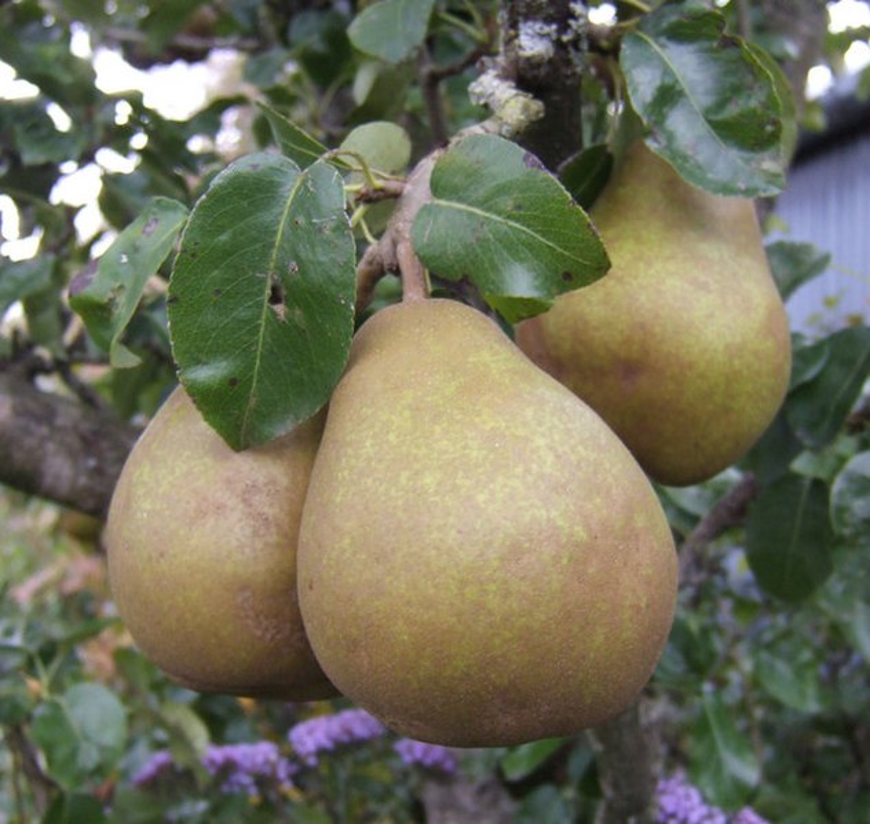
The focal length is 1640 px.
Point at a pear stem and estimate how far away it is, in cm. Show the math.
Pixel: (412, 273)
Opposite edges: (402, 238), (417, 299)
Size in the image = √((417 - 402)² + (299 - 238)²) = 63 px
Real size ≈ 1.4 cm
Distance = focal length × real size / size in the image = 1640 × 1.4 / 63 = 36.4 cm
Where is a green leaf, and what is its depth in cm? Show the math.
Pixel: (264, 297)
Opposite edges: (245, 446), (281, 157)
Size in the image = √((281 - 245)² + (446 - 157)²) = 291 px
Real size ≈ 6.3 cm
Distance = focal length × real size / size in the image = 1640 × 6.3 / 291 = 35.5 cm
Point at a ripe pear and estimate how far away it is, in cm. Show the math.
Pixel: (476, 539)
Opposite edges: (386, 308), (555, 733)
Size in the image = √((555 - 386)² + (733 - 308)²) = 457 px
Real size ≈ 9.3 cm
Distance = focal length × real size / size in the image = 1640 × 9.3 / 457 = 33.4 cm
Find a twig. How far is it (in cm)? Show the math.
Pixel: (717, 522)
Opposite edges: (680, 578), (755, 479)
Size in the image = √((755 - 680)² + (578 - 479)²) = 124 px
Real size ≈ 4.1 cm
Distance = focal length × real size / size in the image = 1640 × 4.1 / 124 = 54.2 cm
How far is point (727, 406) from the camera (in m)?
0.39
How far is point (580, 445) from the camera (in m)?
0.34
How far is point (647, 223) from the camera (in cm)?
40.4
